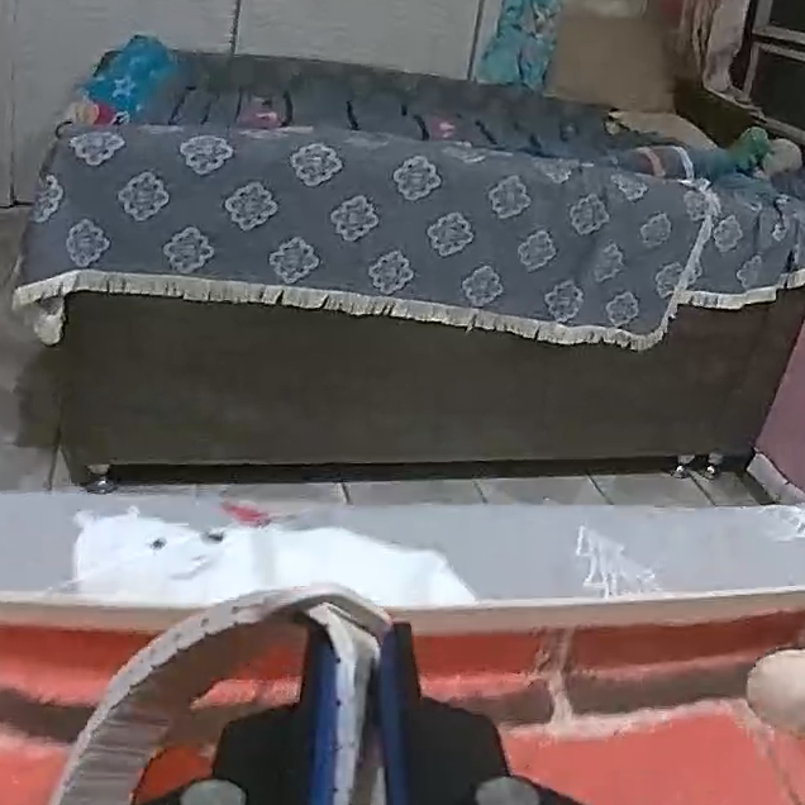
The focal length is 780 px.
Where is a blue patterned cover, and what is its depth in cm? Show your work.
Location: (565, 251)
Edge pixels: (443, 322), (447, 142)
Size in pixels = sqrt((447 - 443)^2 + (322 - 142)^2) = 180 px
True size: about 33.1 cm
Distance from the camera = focal length * true size / size in pixels = 780 * 33.1 / 180 = 143.4 cm
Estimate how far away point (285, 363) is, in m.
1.459
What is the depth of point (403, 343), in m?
1.482
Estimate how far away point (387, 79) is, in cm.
290.6
